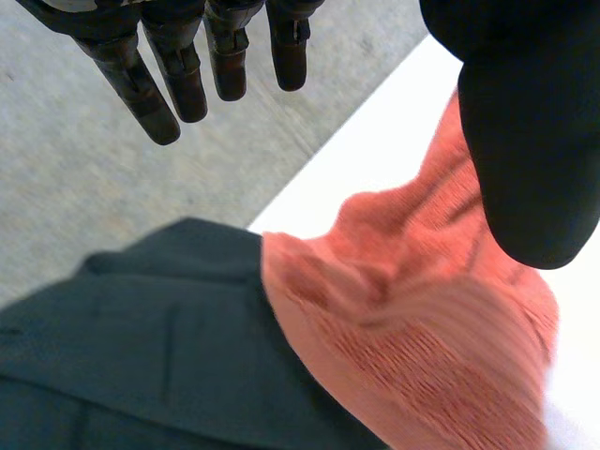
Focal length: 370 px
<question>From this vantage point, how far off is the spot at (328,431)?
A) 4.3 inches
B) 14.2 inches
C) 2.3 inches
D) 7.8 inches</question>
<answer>D</answer>
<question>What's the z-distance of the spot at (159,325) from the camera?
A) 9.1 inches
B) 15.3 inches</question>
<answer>A</answer>
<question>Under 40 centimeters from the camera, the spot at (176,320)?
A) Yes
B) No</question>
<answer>A</answer>
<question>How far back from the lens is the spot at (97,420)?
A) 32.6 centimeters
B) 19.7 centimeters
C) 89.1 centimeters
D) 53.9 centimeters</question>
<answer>B</answer>
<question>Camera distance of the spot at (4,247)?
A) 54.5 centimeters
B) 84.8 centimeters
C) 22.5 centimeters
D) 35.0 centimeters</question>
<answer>A</answer>
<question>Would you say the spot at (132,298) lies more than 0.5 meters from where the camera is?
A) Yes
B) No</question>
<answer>B</answer>
